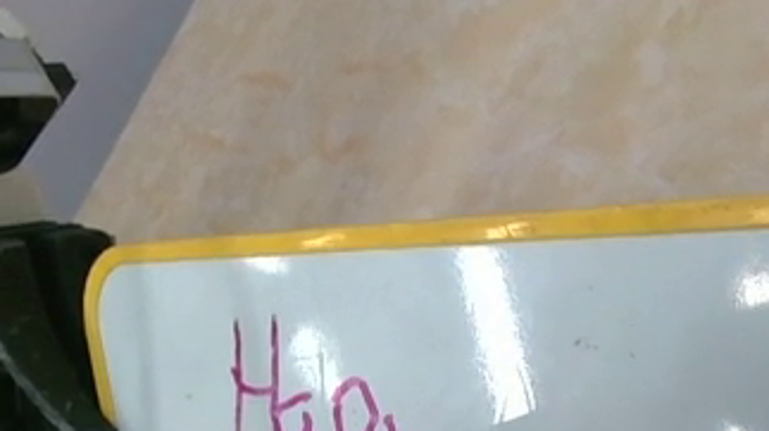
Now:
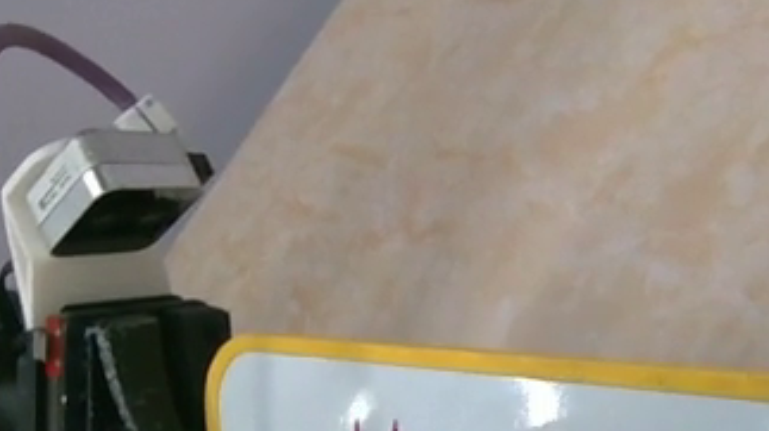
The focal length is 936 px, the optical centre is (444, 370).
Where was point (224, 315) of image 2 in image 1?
[107, 237]
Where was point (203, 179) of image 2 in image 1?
[64, 91]
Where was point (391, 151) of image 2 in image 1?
[299, 72]
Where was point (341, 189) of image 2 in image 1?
[251, 117]
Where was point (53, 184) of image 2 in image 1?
out of view
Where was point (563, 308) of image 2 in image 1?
[481, 212]
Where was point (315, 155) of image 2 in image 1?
[223, 86]
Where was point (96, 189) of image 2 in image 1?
out of view
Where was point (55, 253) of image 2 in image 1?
out of view
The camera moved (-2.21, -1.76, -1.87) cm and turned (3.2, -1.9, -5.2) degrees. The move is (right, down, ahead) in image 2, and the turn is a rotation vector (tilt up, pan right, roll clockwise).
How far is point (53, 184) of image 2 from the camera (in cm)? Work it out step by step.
In image 1: out of view, so can't triangulate
Depth ~ 29.4 cm
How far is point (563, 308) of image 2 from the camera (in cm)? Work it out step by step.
In image 1: (481, 212)
Lens distortion: small
Without the rotation = (481, 212) rotated by (-3.2, 1.9, 5.2) degrees = (523, 270)
Disparity in x = 523 - 563 = -40 px
Pixels from centre = 523 - 444 = 79 px
Depth = (focal length * move right - pixels from centre * move ahead) / disparity = (936 * (-2.21) - 79 * (-1.87)) / (-40) = (-2068.56 - (-147.73)) / (-40) = -1920.83 / (-40) = 48.0 cm
